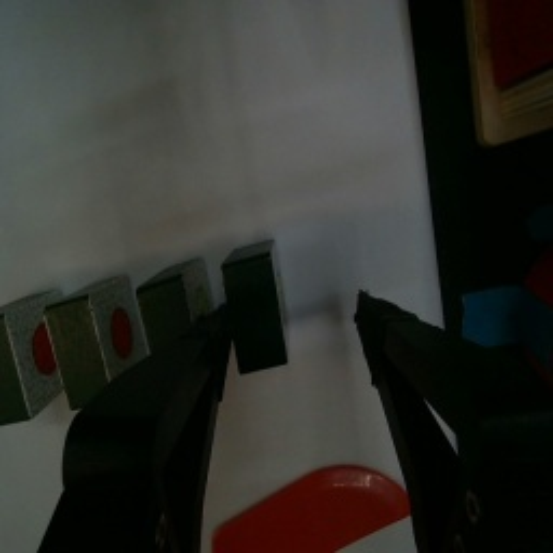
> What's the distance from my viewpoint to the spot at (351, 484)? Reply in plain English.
Roughly 18.9 centimetres from the viewpoint.
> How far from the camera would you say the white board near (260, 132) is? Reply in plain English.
16.8 centimetres, roughly.
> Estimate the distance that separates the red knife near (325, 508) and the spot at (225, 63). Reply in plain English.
That's roughly 18.6 centimetres.
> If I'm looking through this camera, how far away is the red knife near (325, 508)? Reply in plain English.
The depth is 19.1 centimetres.
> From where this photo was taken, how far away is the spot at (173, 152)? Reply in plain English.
Depth: 16.9 centimetres.
